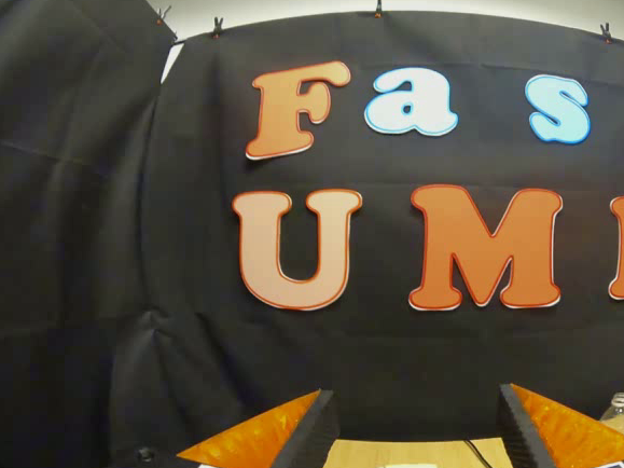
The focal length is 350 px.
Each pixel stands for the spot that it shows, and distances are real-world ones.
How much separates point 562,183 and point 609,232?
19.5 cm

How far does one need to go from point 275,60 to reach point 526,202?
858 mm

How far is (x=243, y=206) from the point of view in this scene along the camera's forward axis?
2.874ft

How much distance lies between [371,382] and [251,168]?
0.665m

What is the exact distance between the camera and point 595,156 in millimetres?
644

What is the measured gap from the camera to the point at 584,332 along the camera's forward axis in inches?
23.82

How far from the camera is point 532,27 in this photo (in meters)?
0.732

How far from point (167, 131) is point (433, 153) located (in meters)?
0.777

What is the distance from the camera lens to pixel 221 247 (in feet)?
2.924

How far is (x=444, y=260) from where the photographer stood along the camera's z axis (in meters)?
0.704

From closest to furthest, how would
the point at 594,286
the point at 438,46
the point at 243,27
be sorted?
1. the point at 594,286
2. the point at 438,46
3. the point at 243,27

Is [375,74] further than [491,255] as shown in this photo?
Yes

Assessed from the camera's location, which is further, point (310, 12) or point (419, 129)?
point (310, 12)

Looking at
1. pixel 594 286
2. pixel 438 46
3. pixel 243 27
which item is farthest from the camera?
pixel 243 27

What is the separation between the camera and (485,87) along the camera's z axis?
0.743 m

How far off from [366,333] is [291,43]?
3.211 ft

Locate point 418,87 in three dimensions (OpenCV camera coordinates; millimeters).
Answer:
(256, -439, 800)

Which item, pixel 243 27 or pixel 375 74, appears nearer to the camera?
pixel 375 74

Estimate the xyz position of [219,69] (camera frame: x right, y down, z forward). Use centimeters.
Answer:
(-34.6, -60.3, 100.6)

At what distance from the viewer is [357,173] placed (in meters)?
0.801

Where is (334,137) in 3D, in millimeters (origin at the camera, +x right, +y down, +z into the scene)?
(48, -273, 836)

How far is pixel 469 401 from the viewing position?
660 mm

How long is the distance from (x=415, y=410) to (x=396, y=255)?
1.399ft
